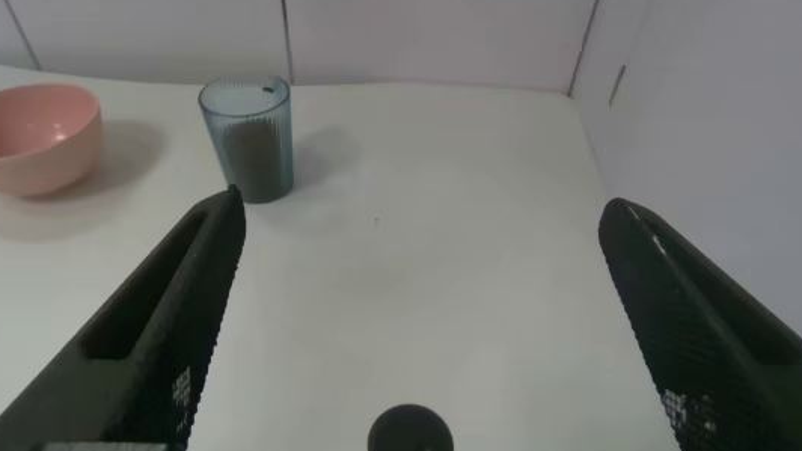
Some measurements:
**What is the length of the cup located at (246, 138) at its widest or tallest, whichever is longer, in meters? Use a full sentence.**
The longest measurement of the cup located at (246, 138) is around 0.125 meters.

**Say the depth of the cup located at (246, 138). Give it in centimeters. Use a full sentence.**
The cup located at (246, 138) appears at a camera distance of 44.6 centimeters.

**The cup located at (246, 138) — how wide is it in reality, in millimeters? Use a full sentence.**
The physical width of the cup located at (246, 138) comes out to 75 millimeters.

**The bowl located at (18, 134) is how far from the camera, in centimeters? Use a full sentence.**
The range from the camera to the bowl located at (18, 134) is 53.8 centimeters.

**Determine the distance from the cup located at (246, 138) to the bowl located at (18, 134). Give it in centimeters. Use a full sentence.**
The cup located at (246, 138) and the bowl located at (18, 134) sit about 29.6 centimeters from each other.

